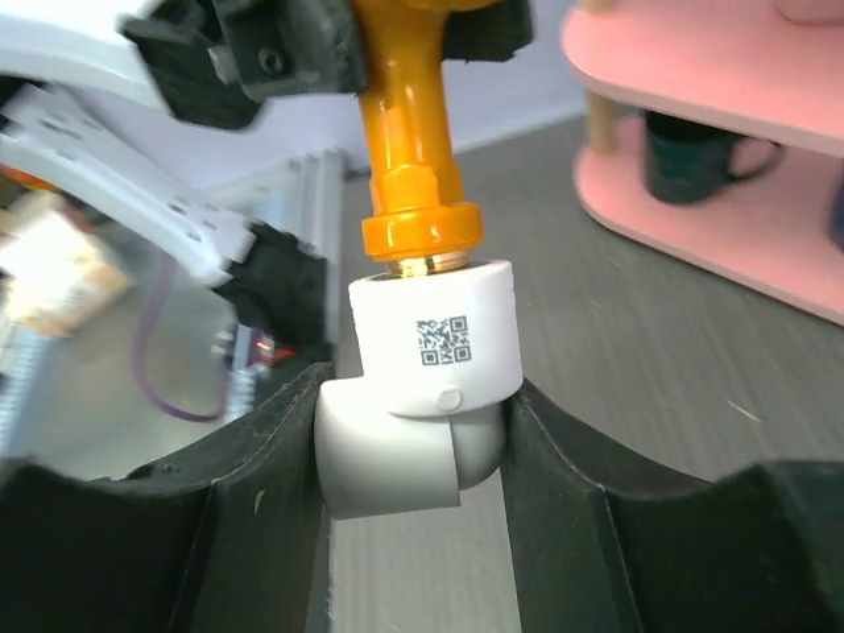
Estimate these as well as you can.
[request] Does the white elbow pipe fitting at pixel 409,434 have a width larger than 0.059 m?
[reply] Nope.
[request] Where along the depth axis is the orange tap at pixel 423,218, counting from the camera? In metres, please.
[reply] 0.109
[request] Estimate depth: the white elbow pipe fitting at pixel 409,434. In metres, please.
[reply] 0.114
